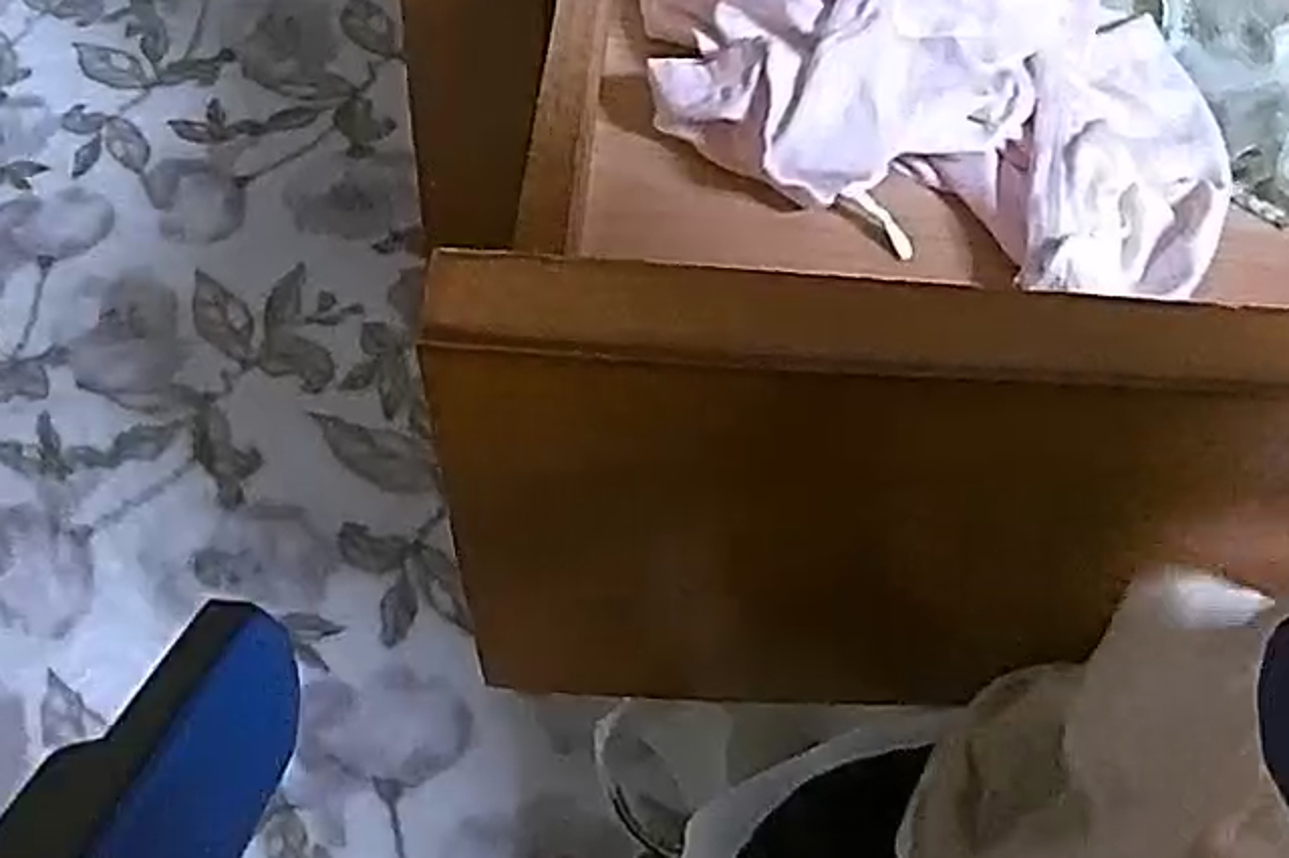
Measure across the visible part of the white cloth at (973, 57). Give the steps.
True size ~ 17.3 cm
Endpoints: (641, 7), (1199, 92)
Apparent size = sqrt((1199 - 641)**2 + (92 - 7)**2) = 564 px
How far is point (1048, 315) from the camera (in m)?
0.196
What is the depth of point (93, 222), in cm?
51.1
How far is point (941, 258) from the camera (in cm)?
33.1
